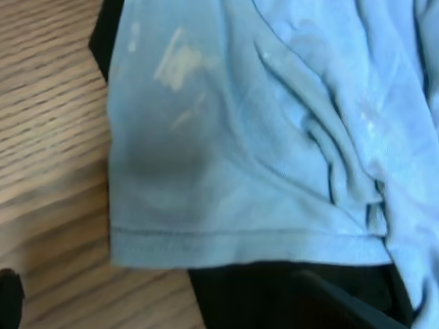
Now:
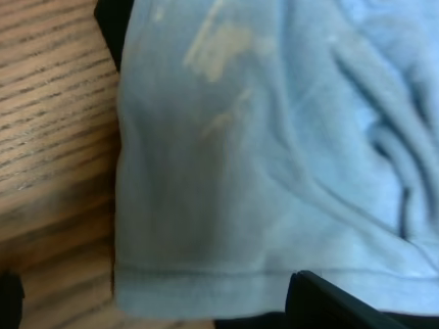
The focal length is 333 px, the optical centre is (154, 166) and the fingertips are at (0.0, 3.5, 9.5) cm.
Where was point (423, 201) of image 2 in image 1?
[342, 173]
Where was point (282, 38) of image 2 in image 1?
[226, 56]
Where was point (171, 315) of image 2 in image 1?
[152, 266]
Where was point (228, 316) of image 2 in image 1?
[197, 266]
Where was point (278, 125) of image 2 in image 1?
[226, 119]
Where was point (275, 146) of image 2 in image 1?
[226, 135]
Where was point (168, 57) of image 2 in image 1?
[143, 74]
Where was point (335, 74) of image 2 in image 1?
[266, 80]
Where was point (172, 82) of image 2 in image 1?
[146, 91]
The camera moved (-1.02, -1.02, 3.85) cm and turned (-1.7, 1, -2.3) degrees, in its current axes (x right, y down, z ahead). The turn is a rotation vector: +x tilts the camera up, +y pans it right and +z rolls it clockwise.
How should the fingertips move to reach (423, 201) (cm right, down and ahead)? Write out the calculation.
Match in image 1: (342, 173)
Lens distortion: small
With the camera's turn undone = (342, 173) rotated by (1.7, -1, 2.3) degrees = (334, 170)
Parallax in x = 334 − 423 = -89 px
Pixels from centre = 334 − 154 = 180 px
Depth = (focal length × move right − pixels from centre × move ahead) / parallax = (333 × (-1.02) − 180 × 3.85) / (-89) = (-339.66 − 693) / (-89) = -1032.66 / (-89) = 11.6 cm
Right of the camera ≈ 9.5 cm
Down from the camera ≈ 1.3 cm
Offset = (right, down, depth) − fingertips = (9.5, 1.3, 11.6) − (0.0, 3.5, 9.5) = (9.5, -2.2, 2.1) cm
Between the fingers? no
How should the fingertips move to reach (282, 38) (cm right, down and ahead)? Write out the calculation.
Match in image 1: (226, 56)
Lens distortion: small
With the camera's turn undone = (226, 56) rotated by (1.7, -1, 2.3) degrees = (225, 48)
Parallax in x = 225 − 282 = -57 px
Pixels from centre = 225 − 154 = 71 px
Depth = (focal length × move right − pixels from centre × move ahead) / parallax = (333 × (-1.02) − 71 × 3.85) / (-57) = (-339.66 − 273.35) / (-57) = -613.01 / (-57) = 10.8 cm
Right of the camera = (x − centre x) × depth / focal length = (282 − 154) × 10.8 / 333 = 4.2 cm
Down from the camera = (y − centre y) × depth / focal length = (38 − 166) × 10.8 / 333 = -4.2 cm
Offset = (right, down, depth) − fingertips = (4.2, -4.2, 10.8) − (0.0, 3.5, 9.5) = (4.2, -7.7, 1.3) cm
Between the fingers? no
